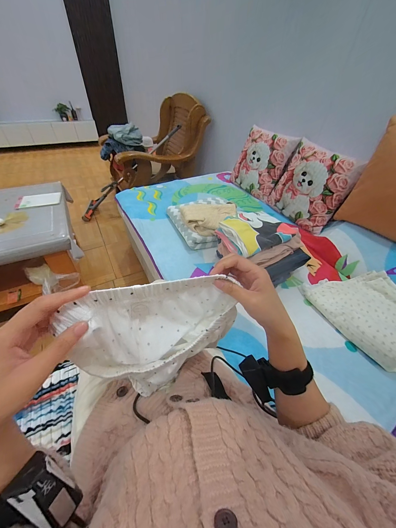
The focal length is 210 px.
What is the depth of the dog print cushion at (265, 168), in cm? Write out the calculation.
Opposite edges: (281, 134), (251, 195)
Actual size ≈ 42.5 cm
Size in the image = √((281 − 251)² + (195 − 134)²) = 68 px
Depth = focal length × actual size / size in the image = 210 × 42.5 / 68 = 131.2 cm
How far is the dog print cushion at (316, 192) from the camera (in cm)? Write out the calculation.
Opposite edges: (340, 154), (299, 226)
Actual size ≈ 42.6 cm
Size in the image = √((340 − 299)² + (226 − 154)²) = 83 px
Depth = focal length × actual size / size in the image = 210 × 42.6 / 83 = 107.8 cm
